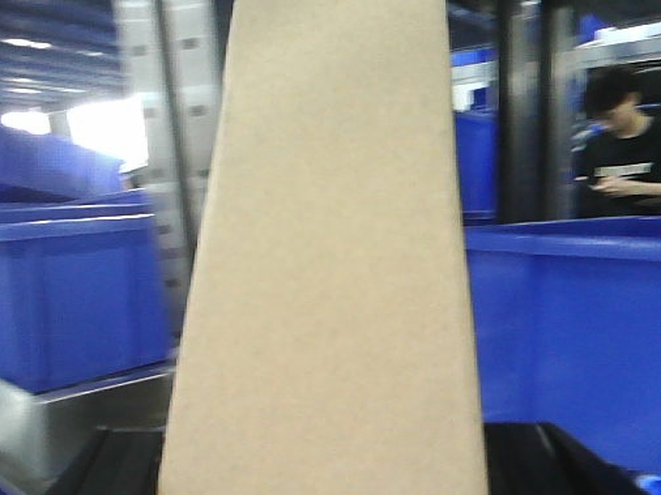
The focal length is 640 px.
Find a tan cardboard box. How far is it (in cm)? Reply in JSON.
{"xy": [328, 328], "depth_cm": 9.2}
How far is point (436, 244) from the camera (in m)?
0.094
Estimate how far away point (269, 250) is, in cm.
9.6
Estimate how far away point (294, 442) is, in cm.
8.8
